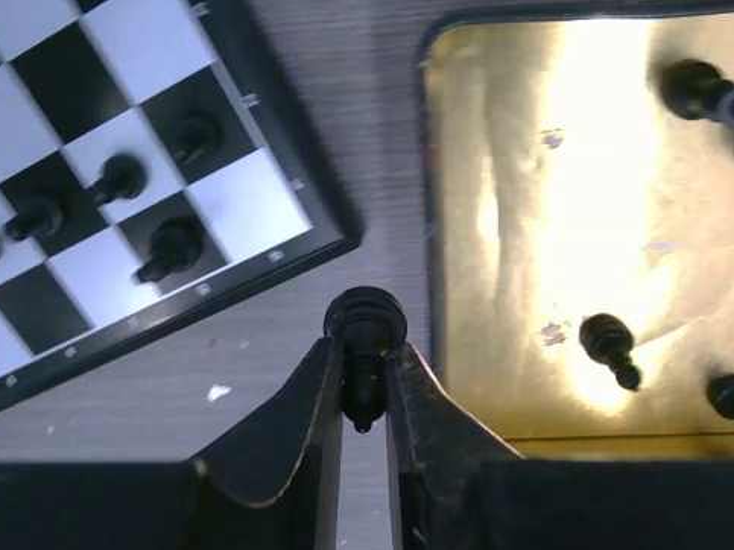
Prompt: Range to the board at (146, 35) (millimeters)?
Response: 212 millimeters

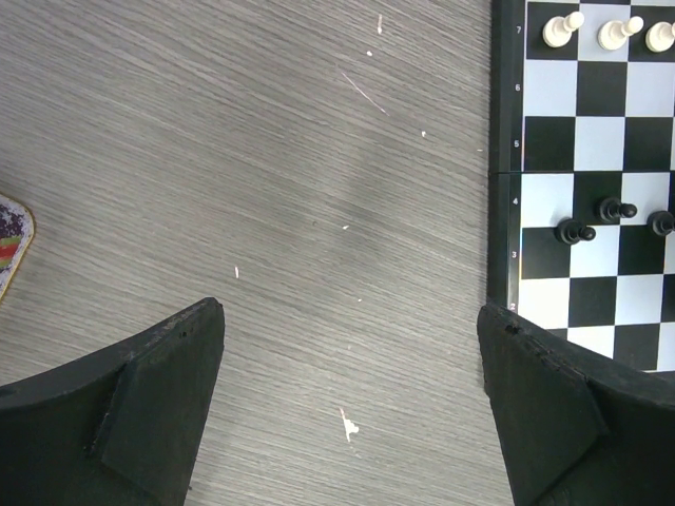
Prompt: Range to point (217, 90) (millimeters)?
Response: 260 millimeters

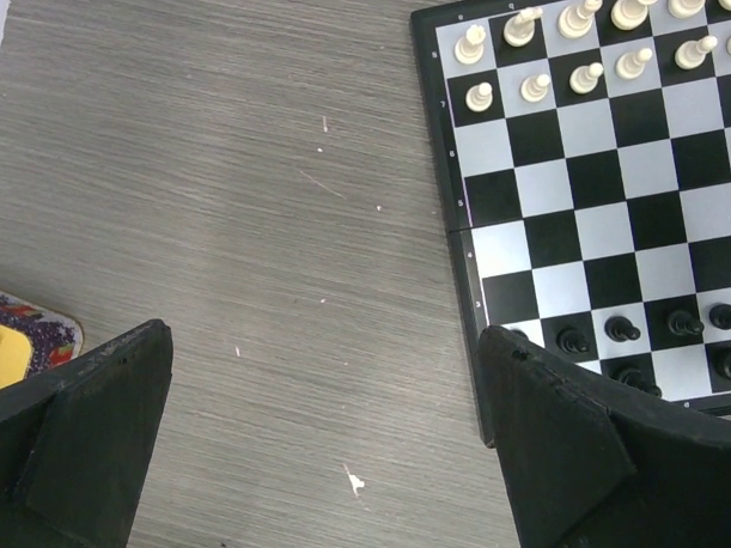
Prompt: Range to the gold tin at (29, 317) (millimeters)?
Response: 326 millimeters

